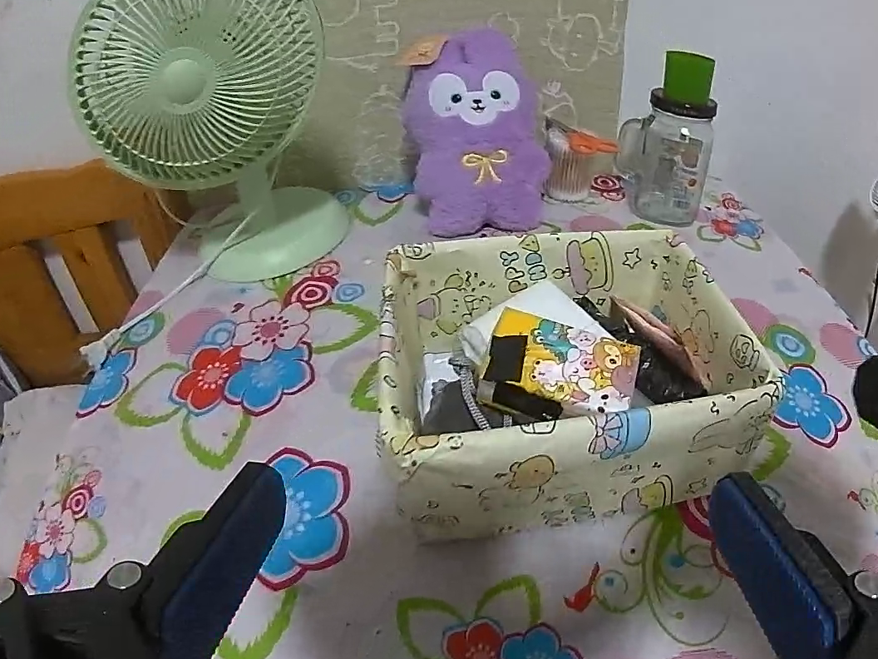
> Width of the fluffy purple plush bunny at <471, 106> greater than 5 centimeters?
Yep.
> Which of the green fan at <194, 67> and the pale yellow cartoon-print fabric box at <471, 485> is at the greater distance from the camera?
The more distant is the green fan.
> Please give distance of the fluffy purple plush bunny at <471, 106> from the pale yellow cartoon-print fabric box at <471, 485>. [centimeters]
38.3 centimeters
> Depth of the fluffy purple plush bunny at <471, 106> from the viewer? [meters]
Roughly 0.470 meters.
